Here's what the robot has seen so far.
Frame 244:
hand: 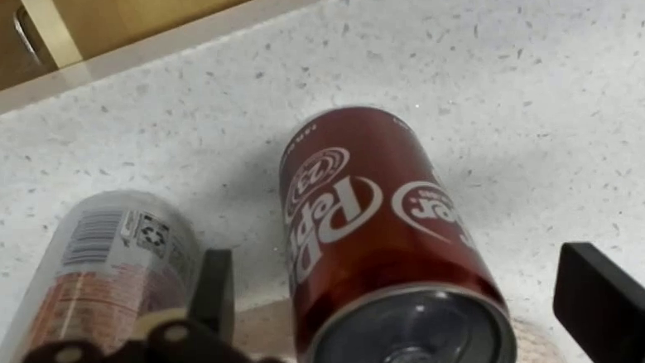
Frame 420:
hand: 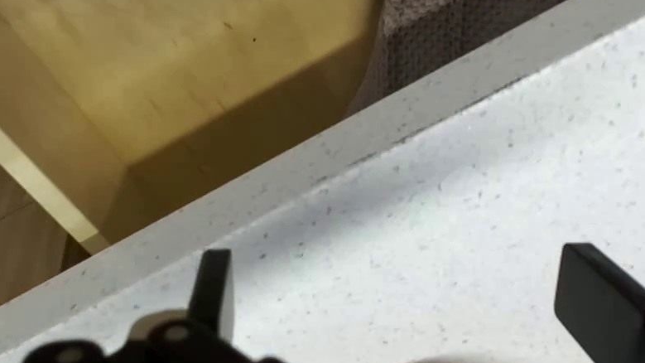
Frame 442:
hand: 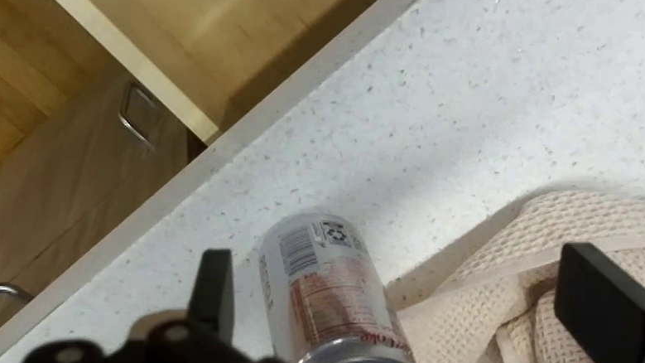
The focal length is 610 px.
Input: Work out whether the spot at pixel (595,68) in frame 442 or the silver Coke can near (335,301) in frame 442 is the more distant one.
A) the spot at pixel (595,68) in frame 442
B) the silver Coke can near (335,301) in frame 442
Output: A
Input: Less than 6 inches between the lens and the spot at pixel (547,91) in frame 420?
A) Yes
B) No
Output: B
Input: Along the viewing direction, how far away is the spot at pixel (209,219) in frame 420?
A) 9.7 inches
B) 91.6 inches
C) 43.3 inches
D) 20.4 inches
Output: A
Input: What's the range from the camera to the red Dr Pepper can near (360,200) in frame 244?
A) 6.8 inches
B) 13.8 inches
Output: A
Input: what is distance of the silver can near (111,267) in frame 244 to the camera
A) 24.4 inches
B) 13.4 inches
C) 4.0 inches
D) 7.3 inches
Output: D
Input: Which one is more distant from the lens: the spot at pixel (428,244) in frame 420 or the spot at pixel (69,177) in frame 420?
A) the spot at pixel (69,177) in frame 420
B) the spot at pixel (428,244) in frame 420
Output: A
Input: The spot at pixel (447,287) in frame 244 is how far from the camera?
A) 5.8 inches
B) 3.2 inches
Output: A
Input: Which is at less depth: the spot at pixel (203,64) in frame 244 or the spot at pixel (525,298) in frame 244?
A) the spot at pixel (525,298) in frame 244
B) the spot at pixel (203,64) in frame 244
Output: B
